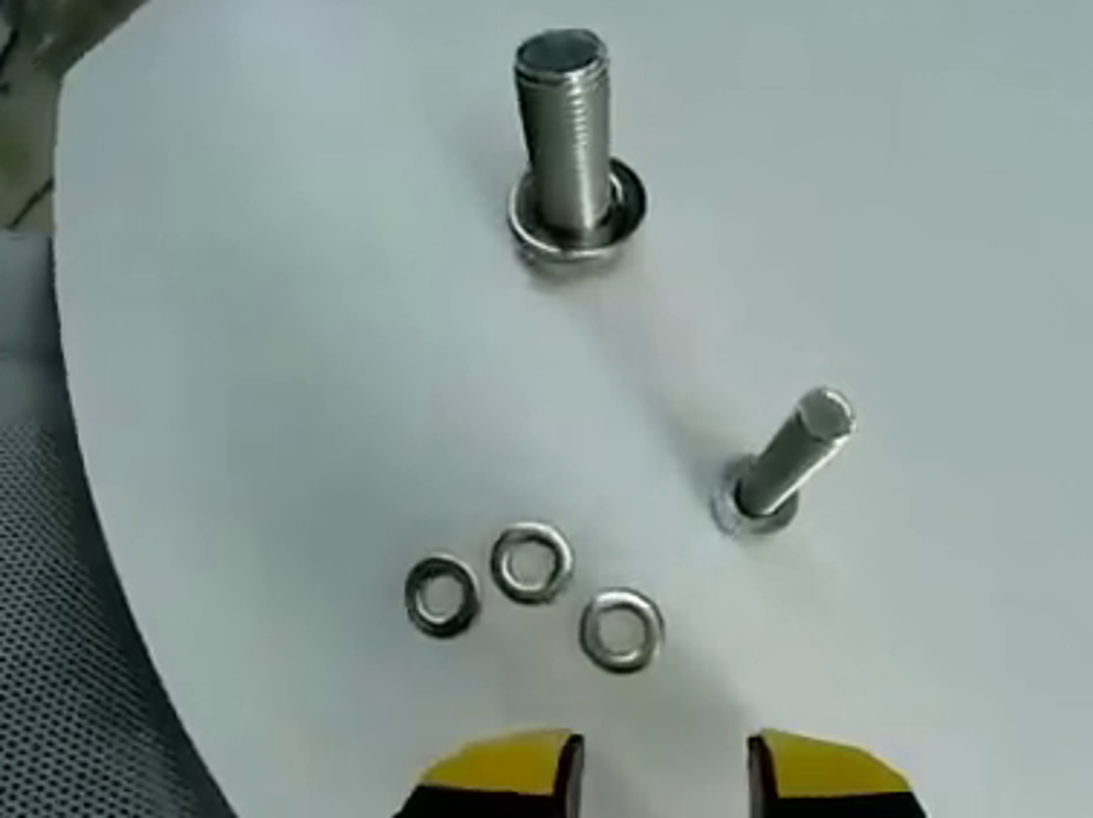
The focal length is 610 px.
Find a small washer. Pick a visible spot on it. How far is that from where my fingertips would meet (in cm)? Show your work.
Where the fingertips would meet: at (690, 719), depth ≈ 12.8 cm
Small washer: at (530, 533), depth ≈ 14.3 cm
Ahead = object depth − fingertip depth = 14.3 − 12.8 = 1.5 cm
Right of the fingertips ≈ -3.7 cm
Down from the fingertips ≈ -4.0 cm
Distance = √(ahead² + right² + down²) = √(1.5² + (-3.7)² + (-4.0)²) = 5.7 cm
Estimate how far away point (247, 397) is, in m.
0.15
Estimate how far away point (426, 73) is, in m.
0.18
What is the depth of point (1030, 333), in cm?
16.3
